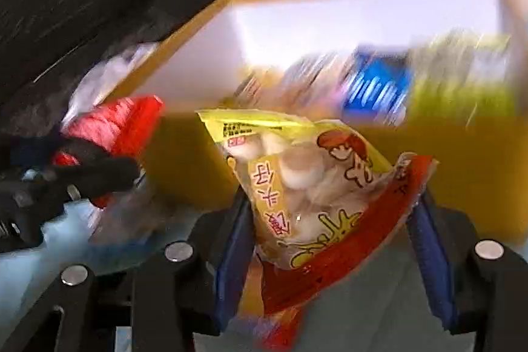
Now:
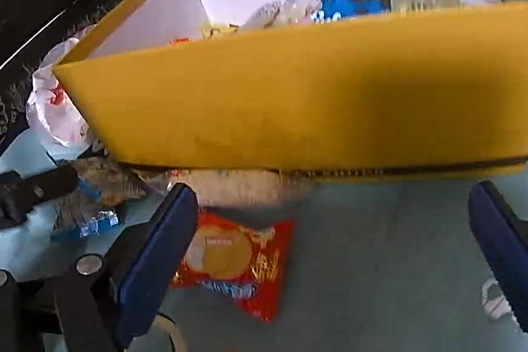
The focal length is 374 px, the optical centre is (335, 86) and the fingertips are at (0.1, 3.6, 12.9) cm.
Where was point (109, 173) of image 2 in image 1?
[146, 200]
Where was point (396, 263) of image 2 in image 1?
[399, 317]
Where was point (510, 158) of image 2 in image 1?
[512, 234]
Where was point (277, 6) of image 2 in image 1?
[317, 61]
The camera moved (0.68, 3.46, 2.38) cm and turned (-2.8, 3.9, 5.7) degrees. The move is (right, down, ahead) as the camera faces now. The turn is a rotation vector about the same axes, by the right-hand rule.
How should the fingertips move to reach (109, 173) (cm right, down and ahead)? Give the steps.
Match in image 1: (146, 200)
Lens distortion: too large to triangulate
Estimated depth: about 25.2 cm
Right of the camera: about -17.9 cm
Down from the camera: about 6.9 cm
From the fingertips = (right, down, depth) - fingertips = (-17.9, 6.9, 25.2) - (0.1, 3.6, 12.9) = (-18.0, 3.3, 12.3) cm
Between the fingers? no
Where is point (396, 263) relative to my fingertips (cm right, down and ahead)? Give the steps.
Match in image 1: (399, 317)
Lens distortion: too large to triangulate
Estimated depth: about 18.7 cm
Right of the camera: about 3.4 cm
Down from the camera: about 9.7 cm
From the fingertips = (right, down, depth) - fingertips = (3.4, 9.7, 18.7) - (0.1, 3.6, 12.9) = (3.3, 6.1, 5.8) cm
Between the fingers? no
